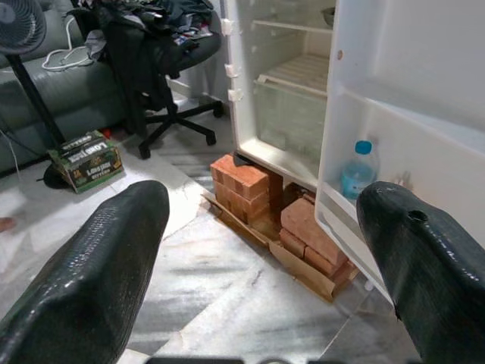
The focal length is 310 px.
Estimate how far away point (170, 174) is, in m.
1.340
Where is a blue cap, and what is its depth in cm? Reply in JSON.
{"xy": [362, 145], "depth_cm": 56.1}
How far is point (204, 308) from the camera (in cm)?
86.6
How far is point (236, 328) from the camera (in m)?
0.816
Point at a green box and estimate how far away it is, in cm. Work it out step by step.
Location: (88, 159)
Edges: (77, 138), (98, 184)
Size in pixels = √((98 - 77)² + (184 - 138)²) = 51 px
Real size ≈ 22.1 cm
Distance = focal length × real size / size in pixels = 310 × 22.1 / 51 = 134.3 cm
